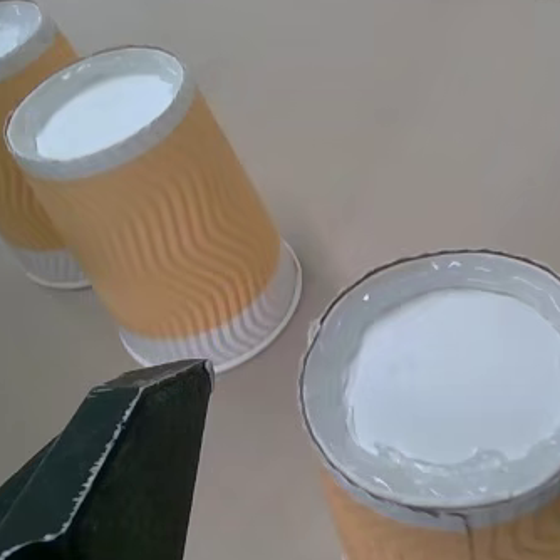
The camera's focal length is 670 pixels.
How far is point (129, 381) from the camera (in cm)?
8.2
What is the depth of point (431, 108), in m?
0.293
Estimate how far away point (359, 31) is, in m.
0.343
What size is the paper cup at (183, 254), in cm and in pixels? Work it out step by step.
Physical size ≈ 10.5 cm
Opposite edges: (73, 66), (245, 360)
Size in the image = √((245 − 73)² + (360 − 66)²) = 341 px
